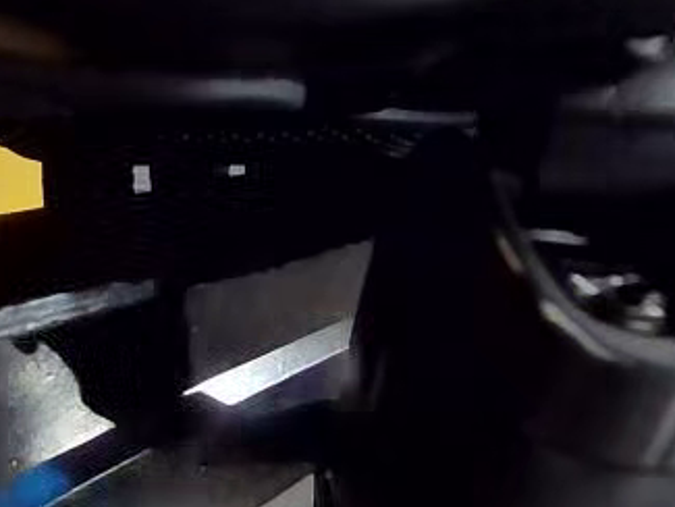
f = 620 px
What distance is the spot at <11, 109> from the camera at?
Roughly 2.4 in.
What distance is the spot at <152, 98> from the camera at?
Roughly 2.3 in.
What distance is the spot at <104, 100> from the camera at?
Roughly 2.3 in.
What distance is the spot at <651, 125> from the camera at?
Roughly 2.3 in.
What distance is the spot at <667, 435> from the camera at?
Roughly 2.1 in.
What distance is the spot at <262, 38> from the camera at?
Roughly 2.1 in.
